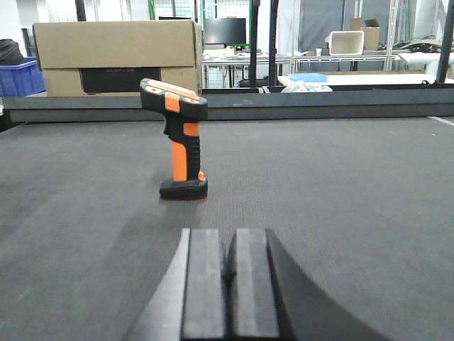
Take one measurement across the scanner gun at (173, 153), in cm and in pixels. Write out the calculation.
Real size ≈ 16.7 cm
Endpoints: (173, 85), (173, 199)
Apparent size = 199 - 85 = 114 px
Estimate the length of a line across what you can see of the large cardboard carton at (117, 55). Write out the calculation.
Real size ≈ 20.1 cm
Endpoints: (117, 21), (118, 95)
Apparent size = sqrt((118 - 117)^2 + (95 - 21)^2) = 74 px
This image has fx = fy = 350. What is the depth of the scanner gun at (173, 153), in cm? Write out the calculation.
Depth = focal length * real size / apparent size = 350 * 16.7 / 114 = 51.3 cm
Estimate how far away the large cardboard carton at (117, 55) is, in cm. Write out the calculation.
Depth = focal length * real size / apparent size = 350 * 20.1 / 74 = 95.1 cm
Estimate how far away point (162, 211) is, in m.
0.505
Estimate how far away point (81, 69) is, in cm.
100.0
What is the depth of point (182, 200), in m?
0.534
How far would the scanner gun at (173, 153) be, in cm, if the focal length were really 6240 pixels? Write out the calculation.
Depth = focal length * real size / apparent size = 6240 * 16.7 / 114 = 914.1 cm
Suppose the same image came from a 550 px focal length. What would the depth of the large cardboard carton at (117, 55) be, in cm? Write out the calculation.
Depth = focal length * real size / apparent size = 550 * 20.1 / 74 = 149.4 cm
